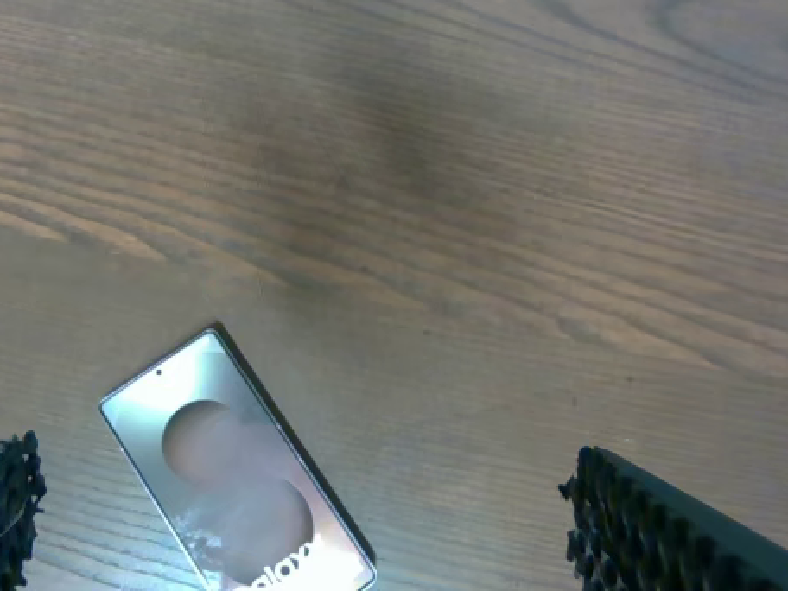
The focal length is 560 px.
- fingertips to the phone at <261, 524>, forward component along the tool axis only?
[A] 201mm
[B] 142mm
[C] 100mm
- [B]
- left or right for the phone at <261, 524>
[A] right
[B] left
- [B]
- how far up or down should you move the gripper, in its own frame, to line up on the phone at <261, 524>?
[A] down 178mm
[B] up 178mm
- [A]
